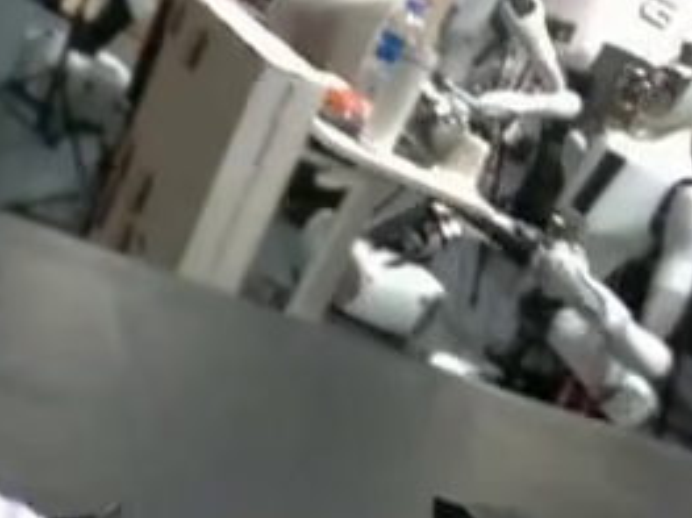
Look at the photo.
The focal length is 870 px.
depth of point (x=193, y=145): 1.49 m.
closer to camera (point (x=427, y=188) vs point (x=285, y=408)): Point (x=285, y=408).
point (x=277, y=253)–point (x=172, y=103) distance: 1.65 m.
estimated depth of point (x=53, y=219): 2.55 m.
point (x=172, y=103) depth (from camera): 1.68 m.
how much farther point (x=277, y=253) is than point (x=238, y=466): 2.85 m.
